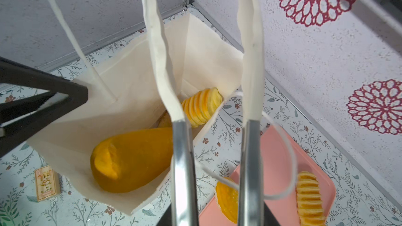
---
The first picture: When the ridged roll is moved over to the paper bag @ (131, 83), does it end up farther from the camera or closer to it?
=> closer
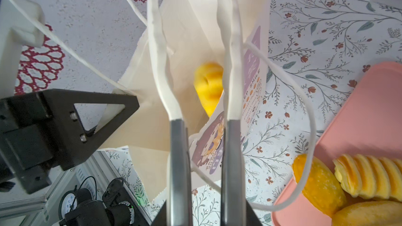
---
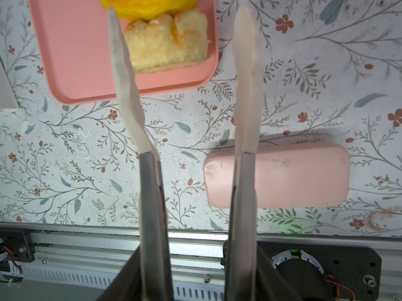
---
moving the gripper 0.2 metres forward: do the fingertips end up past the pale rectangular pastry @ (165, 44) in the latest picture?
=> yep
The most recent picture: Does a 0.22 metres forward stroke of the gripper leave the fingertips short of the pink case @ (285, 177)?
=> nope
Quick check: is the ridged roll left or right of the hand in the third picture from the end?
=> right
